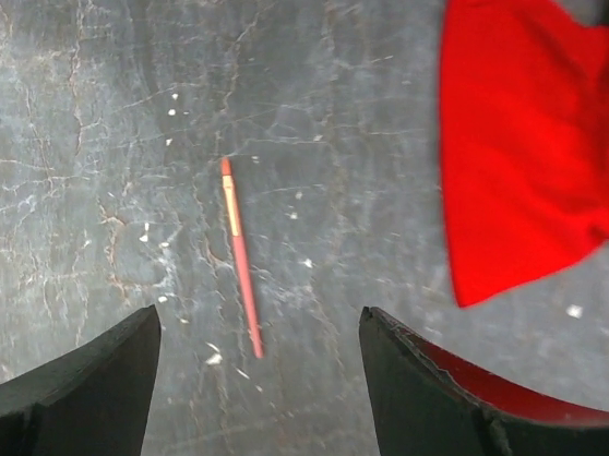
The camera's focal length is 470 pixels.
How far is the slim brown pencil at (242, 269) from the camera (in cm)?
24.2
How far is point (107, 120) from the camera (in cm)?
21.5
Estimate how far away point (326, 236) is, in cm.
24.8
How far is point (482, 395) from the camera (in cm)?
7.8
